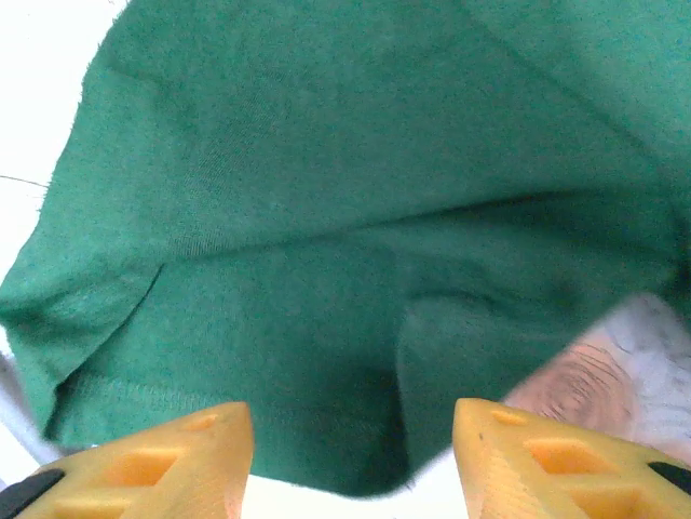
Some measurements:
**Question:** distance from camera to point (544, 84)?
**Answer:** approx. 13.1 cm

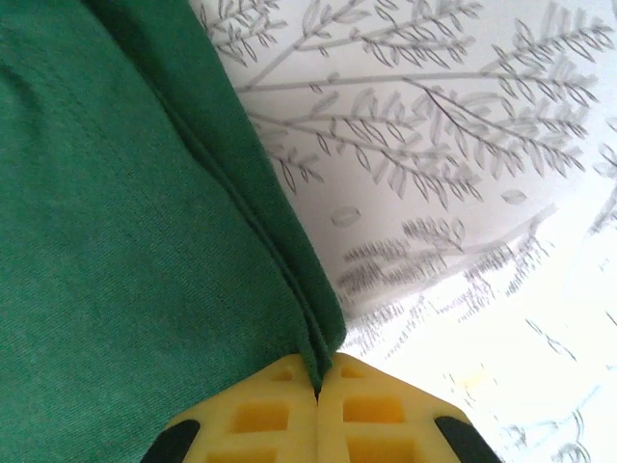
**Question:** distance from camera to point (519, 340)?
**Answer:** approx. 11.3 cm

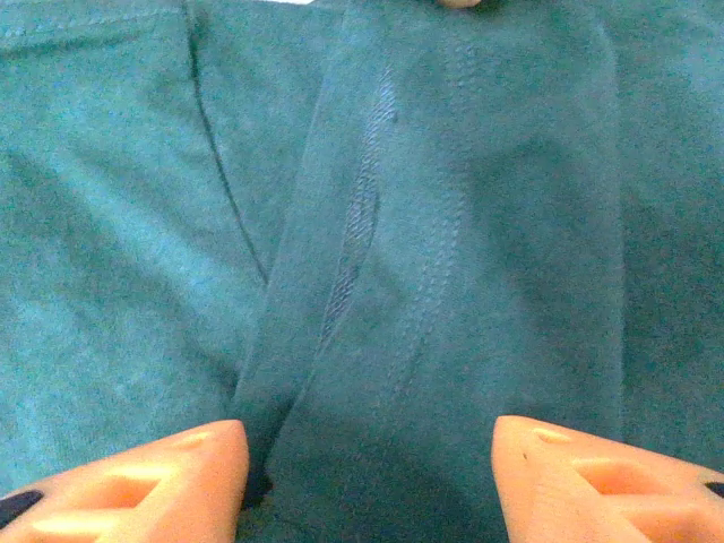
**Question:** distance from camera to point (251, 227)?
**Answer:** approx. 11.8 cm

